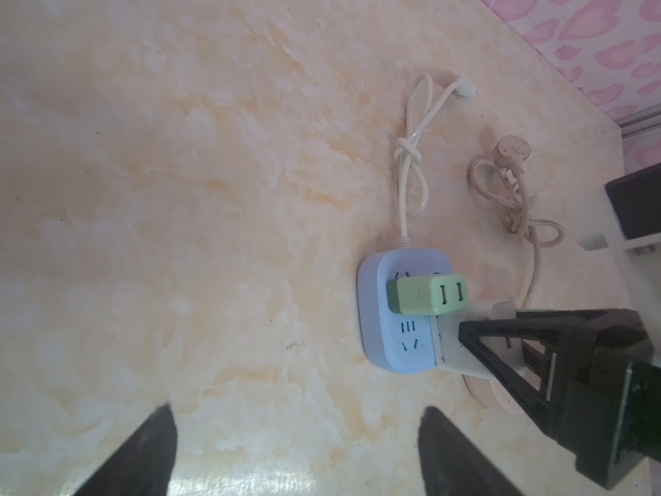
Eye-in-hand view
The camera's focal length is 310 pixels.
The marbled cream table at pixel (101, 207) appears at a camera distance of 18.4 centimetres.
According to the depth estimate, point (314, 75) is 29.2 centimetres from the camera.
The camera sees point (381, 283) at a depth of 27.1 centimetres.
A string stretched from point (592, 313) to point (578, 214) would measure 7.2 centimetres.
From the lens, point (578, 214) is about 19.8 centimetres away.
